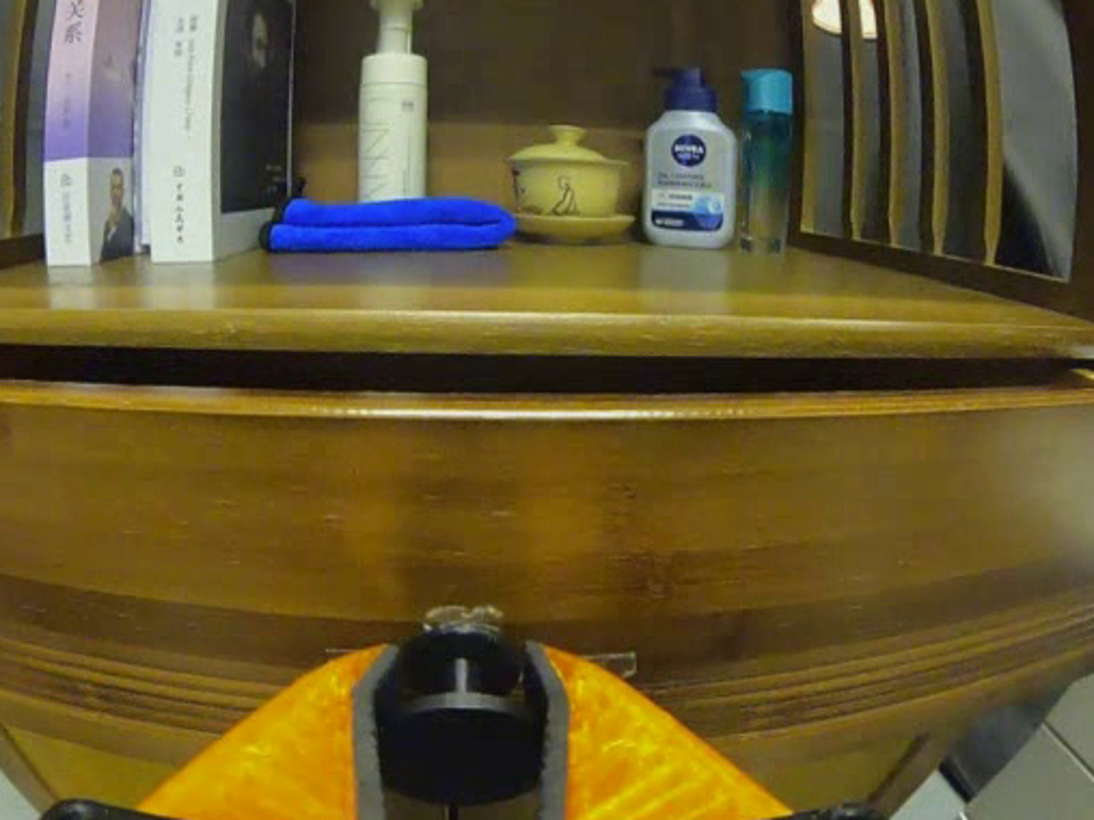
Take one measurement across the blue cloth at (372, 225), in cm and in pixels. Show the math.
Actual size ~ 13.5 cm
Edges: (272, 225), (514, 225)
Apparent size = 514 - 272 = 242 px
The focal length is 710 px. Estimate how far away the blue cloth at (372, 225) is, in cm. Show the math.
Depth = focal length * actual size / apparent size = 710 * 13.5 / 242 = 39.6 cm
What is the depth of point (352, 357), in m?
0.210
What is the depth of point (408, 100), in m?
0.420
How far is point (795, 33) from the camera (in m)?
0.481
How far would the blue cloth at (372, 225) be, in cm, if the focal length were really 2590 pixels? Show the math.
Depth = focal length * actual size / apparent size = 2590 * 13.5 / 242 = 144.5 cm
